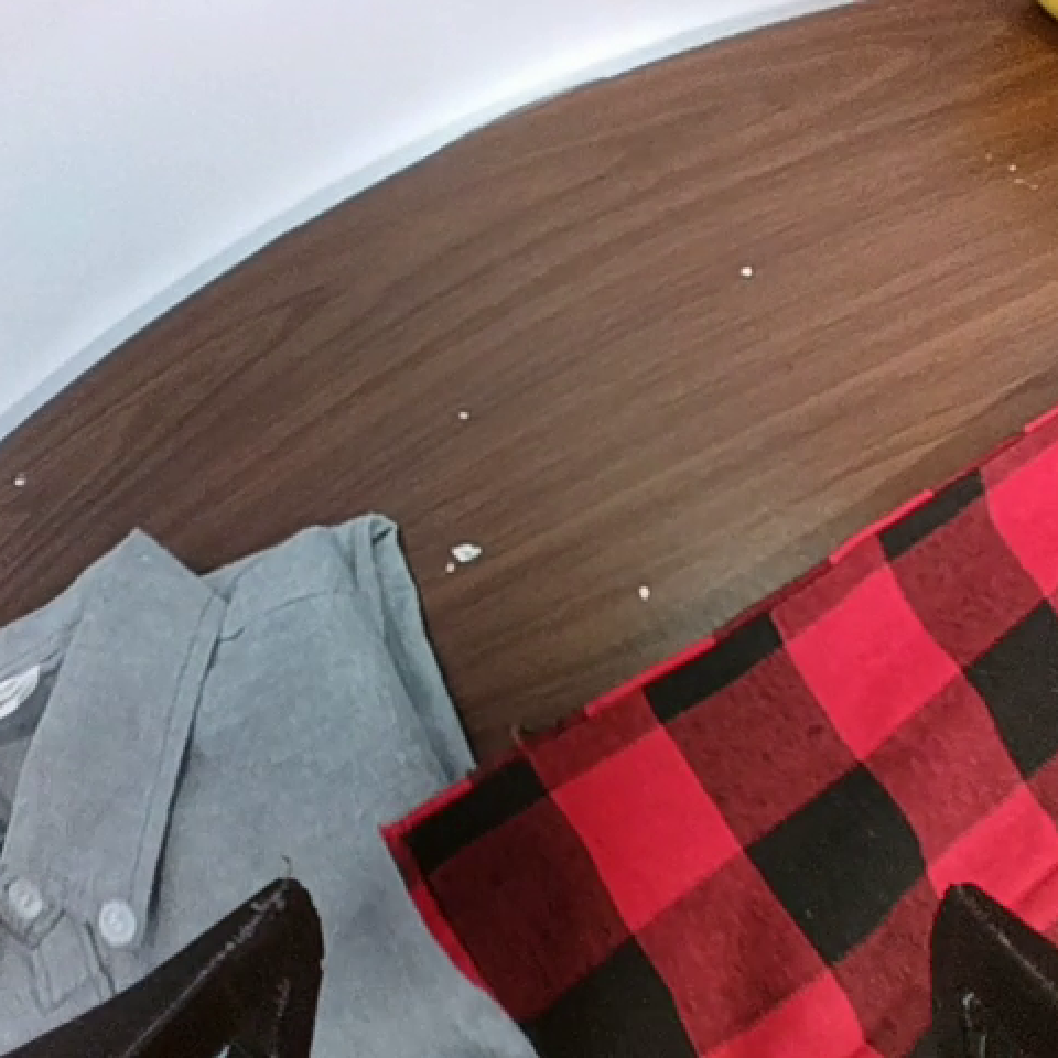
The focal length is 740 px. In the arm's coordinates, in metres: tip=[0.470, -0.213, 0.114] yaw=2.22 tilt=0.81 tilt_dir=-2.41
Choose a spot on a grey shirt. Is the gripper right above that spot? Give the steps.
Grey shirt: at (217, 732)
Spot straight below the gripper: (651, 892)
Gap right in the image: about -0.115 m
Gap up in the image: about 0.033 m
Image right, in the arm's axes = (cos(yaw), sin(yaw)) = (cos(2.22), sin(2.22)) = (-0.605, 0.797)
Image up, in the arm's axes = (-sin(yaw), cos(yaw)) = (-0.797, -0.605)
Move = gap right * image right + gap up * image up = -0.115 * (-0.605, 0.797) + 0.033 * (-0.797, -0.605) = (0.043, -0.112) m
New position = tip + move = (0.470, -0.213) + (0.043, -0.112) = (0.513, -0.325) m
Distance to move = sqrt(0.043^2 + (-0.112)^2) = 0.120 m
Lined up (within 0.02 m)? 0.120 >= 0.02, so no
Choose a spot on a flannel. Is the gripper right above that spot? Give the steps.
Flannel: at (1030, 695)
Spot straight below the gripper: (651, 892)
Gap right in the image: about 0.110 m
Gap up in the image: about 0.047 m
Image right, in the arm's axes = (cos(yaw), sin(yaw)) = (cos(2.22), sin(2.22)) = (-0.605, 0.797)
Image up, in the arm's axes = (-sin(yaw), cos(yaw)) = (-0.797, -0.605)
Move = gap right * image right + gap up * image up = 0.110 * (-0.605, 0.797) + 0.047 * (-0.797, -0.605) = (-0.104, 0.059) m
New position = tip + move = (0.470, -0.213) + (-0.104, 0.059) = (0.366, -0.154) m
Distance to move = sqrt((-0.104)^2 + 0.059^2) = 0.120 m
Lined up (within 0.02 m)? 0.120 >= 0.02, so no
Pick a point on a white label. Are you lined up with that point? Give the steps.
White label: at (7, 695)
Spot straight below the gripper: (651, 892)
Gap right in the image: about -0.204 m
Gap up in the image: about 0.037 m
Image right, in the arm's axes = (cos(yaw), sin(yaw)) = (cos(2.22), sin(2.22)) = (-0.605, 0.797)
Image up, in the arm's axes = (-sin(yaw), cos(yaw)) = (-0.797, -0.605)
Move = gap right * image right + gap up * image up = -0.204 * (-0.605, 0.797) + 0.037 * (-0.797, -0.605) = (0.094, -0.185) m
New position = tip + move = (0.470, -0.213) + (0.094, -0.185) = (0.564, -0.398) m
Distance to move = sqrt(0.094^2 + (-0.185)^2) = 0.208 m
Lined up (within 0.02 m)? 0.208 >= 0.02, so no
